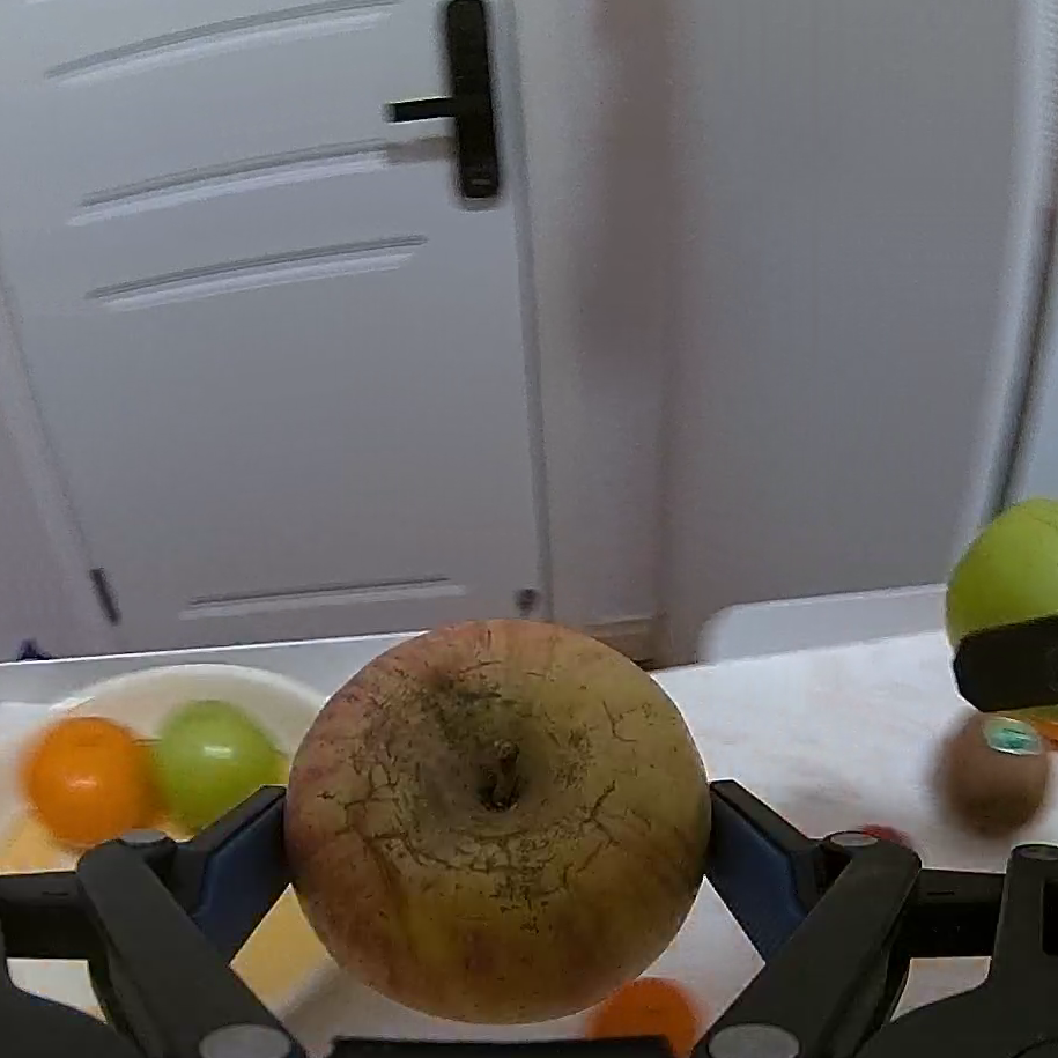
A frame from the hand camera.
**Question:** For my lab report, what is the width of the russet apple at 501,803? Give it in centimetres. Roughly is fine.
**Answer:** About 6 centimetres across.

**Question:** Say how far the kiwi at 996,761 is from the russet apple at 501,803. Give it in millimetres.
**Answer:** Best guess: 261 millimetres.

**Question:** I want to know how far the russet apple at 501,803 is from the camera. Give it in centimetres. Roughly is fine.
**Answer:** It's about 13 centimetres away.

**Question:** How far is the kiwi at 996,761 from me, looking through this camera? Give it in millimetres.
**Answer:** 296 millimetres, roughly.

